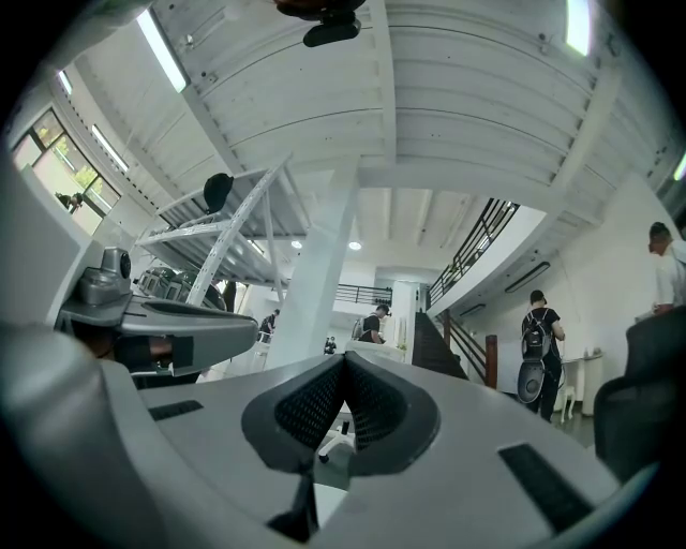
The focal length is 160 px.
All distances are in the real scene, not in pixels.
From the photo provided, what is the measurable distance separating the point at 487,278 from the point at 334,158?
126.84 inches

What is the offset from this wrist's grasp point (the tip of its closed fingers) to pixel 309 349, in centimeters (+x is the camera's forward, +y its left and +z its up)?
(60.8, 16.0, -30.3)

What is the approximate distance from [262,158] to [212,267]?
6.345 ft

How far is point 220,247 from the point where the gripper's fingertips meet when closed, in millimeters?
585

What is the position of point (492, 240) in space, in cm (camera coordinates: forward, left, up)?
(233.1, -271.7, 60.8)

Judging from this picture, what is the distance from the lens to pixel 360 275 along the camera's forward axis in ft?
21.774

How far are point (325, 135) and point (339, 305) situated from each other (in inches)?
211.55

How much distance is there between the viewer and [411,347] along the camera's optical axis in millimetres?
2291

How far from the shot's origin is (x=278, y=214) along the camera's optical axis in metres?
1.060

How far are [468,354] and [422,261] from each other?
3732mm

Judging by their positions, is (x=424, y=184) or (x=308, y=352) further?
(x=424, y=184)

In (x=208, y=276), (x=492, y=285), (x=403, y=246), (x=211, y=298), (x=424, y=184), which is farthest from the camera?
(x=403, y=246)

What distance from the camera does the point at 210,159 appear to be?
1.615 meters

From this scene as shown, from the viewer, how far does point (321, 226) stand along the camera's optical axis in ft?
3.436

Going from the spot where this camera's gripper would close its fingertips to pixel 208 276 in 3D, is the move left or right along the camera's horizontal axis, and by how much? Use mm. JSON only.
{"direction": "left", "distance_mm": 445}

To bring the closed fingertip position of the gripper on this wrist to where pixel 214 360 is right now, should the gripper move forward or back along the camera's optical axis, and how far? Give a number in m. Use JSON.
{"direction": "back", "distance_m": 0.020}

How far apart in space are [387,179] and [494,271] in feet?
8.216

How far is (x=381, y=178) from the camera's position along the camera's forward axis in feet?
4.756

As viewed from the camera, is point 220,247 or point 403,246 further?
point 403,246

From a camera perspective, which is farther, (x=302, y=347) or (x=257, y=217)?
(x=257, y=217)

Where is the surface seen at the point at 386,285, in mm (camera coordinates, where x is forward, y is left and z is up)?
(6353, -1677, -482)

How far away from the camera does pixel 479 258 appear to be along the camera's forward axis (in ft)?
8.640

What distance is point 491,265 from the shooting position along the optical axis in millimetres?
2268

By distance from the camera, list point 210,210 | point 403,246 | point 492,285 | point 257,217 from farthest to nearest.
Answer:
point 403,246
point 492,285
point 257,217
point 210,210

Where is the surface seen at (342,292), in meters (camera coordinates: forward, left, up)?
(6.445, 0.084, -0.741)

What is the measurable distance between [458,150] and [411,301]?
7.250 ft

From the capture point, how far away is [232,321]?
0.363 feet
